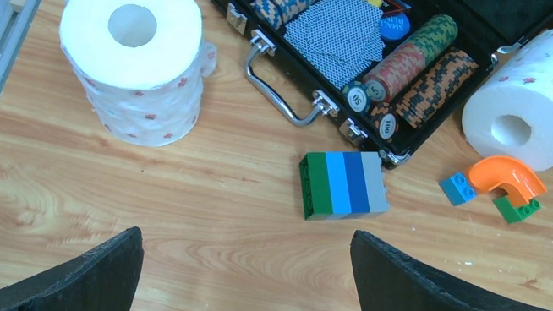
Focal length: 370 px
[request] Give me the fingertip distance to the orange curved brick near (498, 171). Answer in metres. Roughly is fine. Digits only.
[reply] 0.36
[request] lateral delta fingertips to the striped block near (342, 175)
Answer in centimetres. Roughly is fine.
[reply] right 9
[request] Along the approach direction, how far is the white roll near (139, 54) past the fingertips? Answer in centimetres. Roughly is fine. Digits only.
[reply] 18
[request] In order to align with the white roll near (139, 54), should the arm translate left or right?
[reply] left
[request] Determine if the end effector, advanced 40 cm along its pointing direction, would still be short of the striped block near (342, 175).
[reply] no
